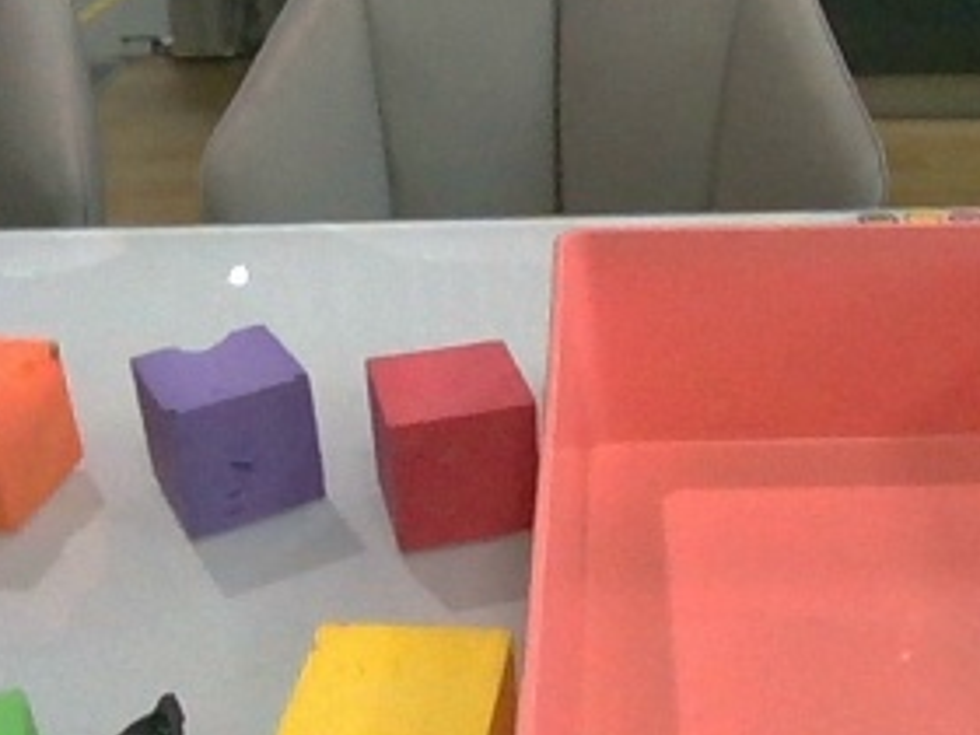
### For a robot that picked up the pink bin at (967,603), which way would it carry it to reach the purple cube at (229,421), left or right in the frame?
Left

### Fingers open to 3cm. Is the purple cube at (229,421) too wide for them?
Yep

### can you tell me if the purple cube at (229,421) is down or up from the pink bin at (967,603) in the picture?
Up

